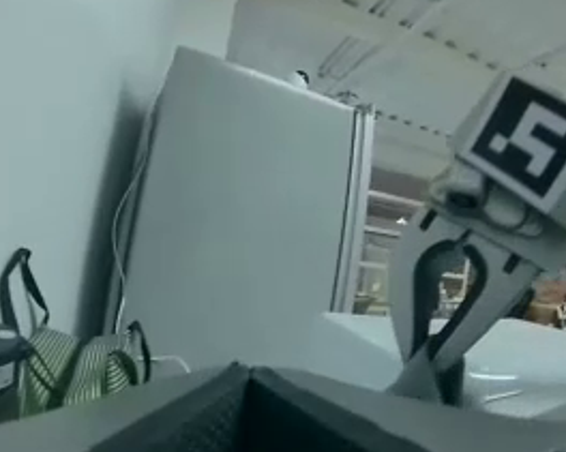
Prompt: Depth ordering question: the point at (x=213, y=1) in front of the point at (x=251, y=292) relative to the camera? True or false?
Response: false

Prompt: Depth of the point at (x=245, y=125) from the viewer? No need to be exact. Tell me briefly.
Response: About 79 cm.

Prompt: Estimate the distance from the camera to the point at (x=251, y=151). No need to be exact. Tell me briefly.
Response: Roughly 80 cm from the viewpoint.

